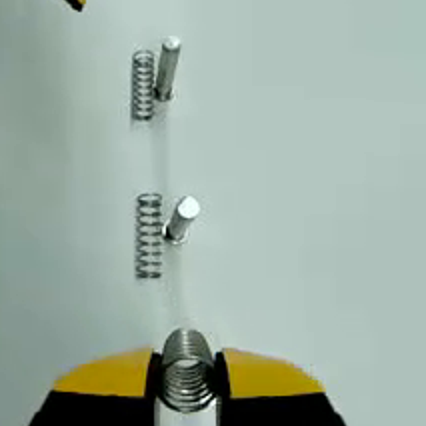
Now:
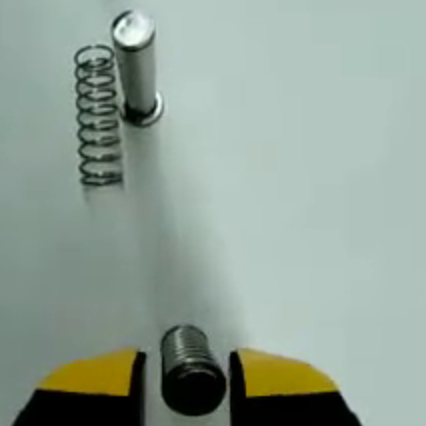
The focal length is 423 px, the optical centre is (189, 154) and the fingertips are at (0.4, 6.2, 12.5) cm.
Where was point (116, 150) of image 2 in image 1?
[159, 259]
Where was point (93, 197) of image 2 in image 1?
[141, 282]
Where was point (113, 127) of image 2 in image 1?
[158, 243]
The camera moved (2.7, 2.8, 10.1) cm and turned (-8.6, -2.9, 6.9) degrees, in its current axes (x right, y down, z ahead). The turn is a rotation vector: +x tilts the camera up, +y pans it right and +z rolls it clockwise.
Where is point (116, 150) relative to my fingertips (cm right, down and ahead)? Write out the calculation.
Same point in image 1: (159, 259)
Lens distortion: small
Corrected for the turn = (159, 259) rotated by (8.6, 2.9, -6.9) degrees = (190, 195)
Shift in x = 190 - 116 = 74 px
Pixels from centre = 190 - 189 = 1 px
Depth = (focal length * move right - pixels from centre * move ahead) / shift = (423 * 2.7 - 1 * 10.1) / 74 = (1142.1 - 10.1) / 74 = 1132 / 74 = 15.3 cm
Right of the camera = (x - centre x) * depth / focal length = (116 - 189) * 15.3 / 423 = -2.6 cm
Down from the camera = (y - centre y) * depth / focal length = (150 - 154) * 15.3 / 423 = -0.1 cm
From the fingertips = (right, down, depth) - fingertips = (-2.6, -0.1, 15.3) - (0.4, 6.2, 12.5) = (-3.0, -6.3, 2.8) cm
Between the fingers? no
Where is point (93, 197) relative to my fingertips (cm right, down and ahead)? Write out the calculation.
Same point in image 1: (141, 282)
Lens distortion: small
Corrected for the turn = (141, 282) rotated by (8.6, 2.9, -6.9) degrees = (175, 218)
Shift in x = 175 - 93 = 82 px
Pixels from centre = 175 - 189 = -14 px
Depth = (focal length * move right - pixels from centre * move ahead) / shift = (423 * 2.7 - (-14) * 10.1) / 82 = (1142.1 - (-141.4)) / 82 = 1283.5 / 82 = 15.7 cm
Right of the camera: about -3.7 cm
Down from the camera: about 1.6 cm
From the fingertips = (right, down, depth) - fingertips = (-3.7, 1.6, 15.7) - (0.4, 6.2, 12.5) = (-4.1, -4.6, 3.2) cm
Between the fingers? no
